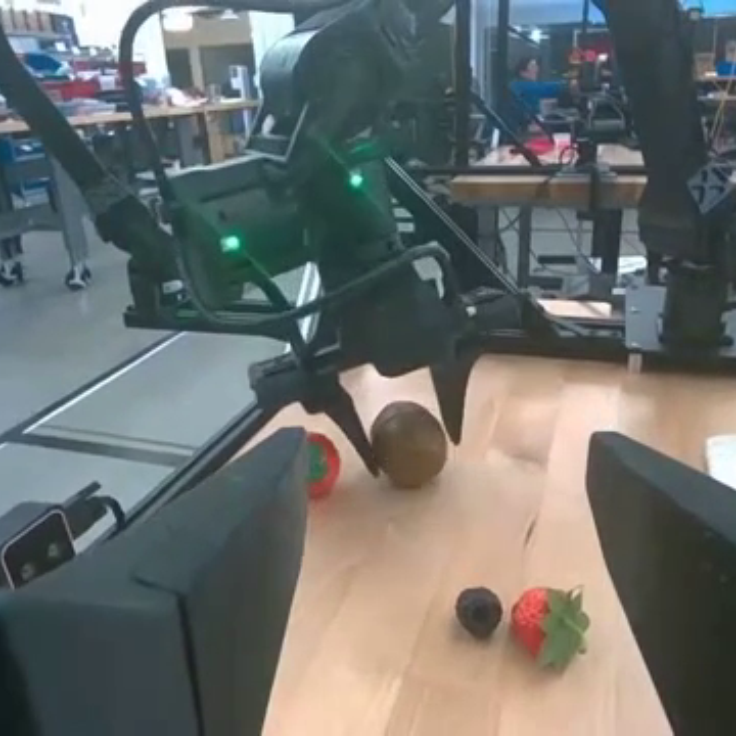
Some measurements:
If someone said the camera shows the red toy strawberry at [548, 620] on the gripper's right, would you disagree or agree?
agree

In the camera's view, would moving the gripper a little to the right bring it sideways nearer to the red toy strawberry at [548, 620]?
yes

